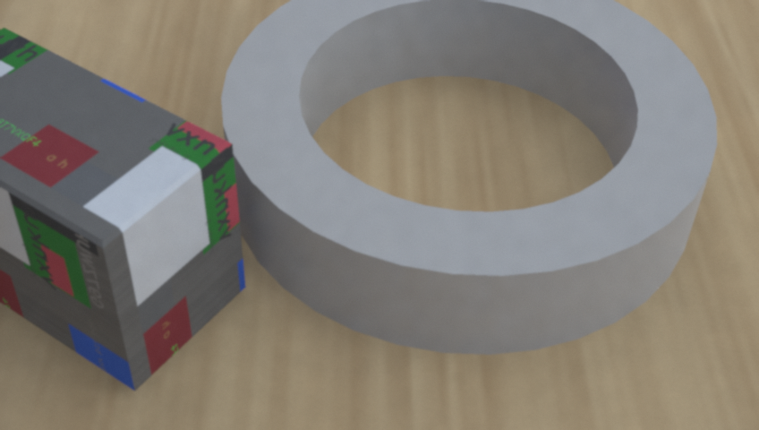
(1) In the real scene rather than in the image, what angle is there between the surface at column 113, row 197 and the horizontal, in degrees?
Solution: 0 deg
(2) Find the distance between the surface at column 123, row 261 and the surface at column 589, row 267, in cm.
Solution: 8.7 cm
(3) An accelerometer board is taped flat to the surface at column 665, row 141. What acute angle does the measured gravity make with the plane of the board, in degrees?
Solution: 90 deg
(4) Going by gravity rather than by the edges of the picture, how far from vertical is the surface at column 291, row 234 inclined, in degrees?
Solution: 0 deg
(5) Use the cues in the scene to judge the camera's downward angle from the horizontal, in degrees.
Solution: 45 deg
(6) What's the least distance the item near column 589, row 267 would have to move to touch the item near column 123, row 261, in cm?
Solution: 0.7 cm
